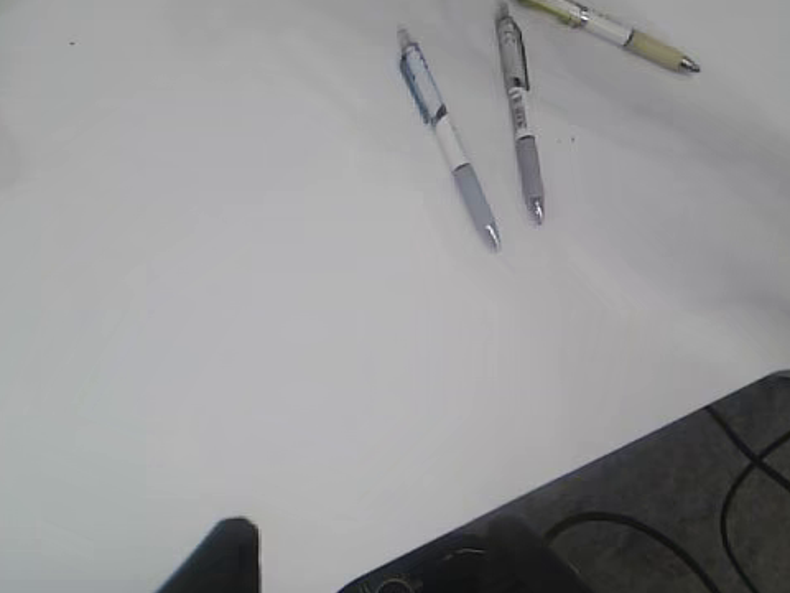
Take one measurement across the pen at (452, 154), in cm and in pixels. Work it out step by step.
Actual span ≈ 14.8 cm
Edges: (398, 32), (494, 249)
Span in pixels = √((494 - 398)² + (249 - 32)²) = 237 px
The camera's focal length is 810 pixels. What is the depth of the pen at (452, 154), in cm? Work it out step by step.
Distance from the camera = focal length × actual span / span in pixels = 810 × 14.8 / 237 = 50.6 cm
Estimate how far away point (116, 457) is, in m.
0.406
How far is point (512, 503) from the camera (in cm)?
45.3
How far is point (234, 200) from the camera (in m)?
0.452
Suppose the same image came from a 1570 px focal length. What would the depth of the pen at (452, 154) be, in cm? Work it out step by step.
Distance from the camera = focal length × actual span / span in pixels = 1570 × 14.8 / 237 = 98.0 cm
